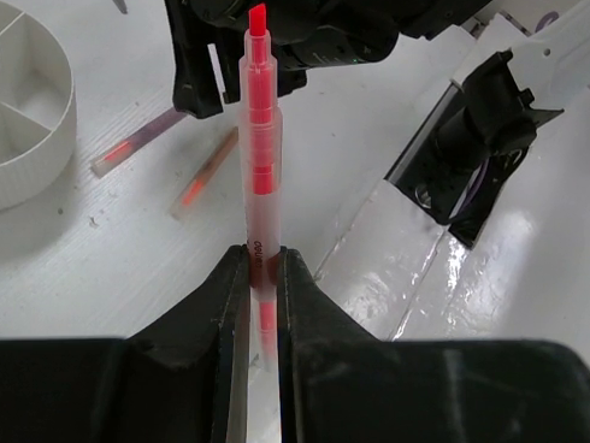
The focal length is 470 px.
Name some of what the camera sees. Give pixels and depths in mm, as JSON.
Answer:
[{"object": "red pen", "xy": [259, 140], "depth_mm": 107}]

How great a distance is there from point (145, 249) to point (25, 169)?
4.71 inches

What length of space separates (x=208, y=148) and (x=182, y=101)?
0.077 m

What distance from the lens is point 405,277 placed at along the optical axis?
0.487m

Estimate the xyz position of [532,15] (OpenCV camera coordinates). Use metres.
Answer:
(0.350, -0.304, 0.683)

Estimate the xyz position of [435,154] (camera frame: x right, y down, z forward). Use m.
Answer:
(0.165, -0.079, 0.555)

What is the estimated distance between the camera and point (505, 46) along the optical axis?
679 mm

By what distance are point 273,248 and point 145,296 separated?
290mm

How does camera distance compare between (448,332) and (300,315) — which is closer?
(300,315)

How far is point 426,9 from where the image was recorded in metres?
0.232

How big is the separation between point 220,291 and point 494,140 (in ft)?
1.437

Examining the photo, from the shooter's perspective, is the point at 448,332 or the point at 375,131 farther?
the point at 375,131

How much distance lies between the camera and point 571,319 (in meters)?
0.547

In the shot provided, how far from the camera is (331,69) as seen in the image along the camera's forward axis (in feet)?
1.815

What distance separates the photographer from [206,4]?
0.748 ft

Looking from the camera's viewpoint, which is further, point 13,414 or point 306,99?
point 306,99

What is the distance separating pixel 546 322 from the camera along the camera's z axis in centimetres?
53.2

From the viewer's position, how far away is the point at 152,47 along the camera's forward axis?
475 mm
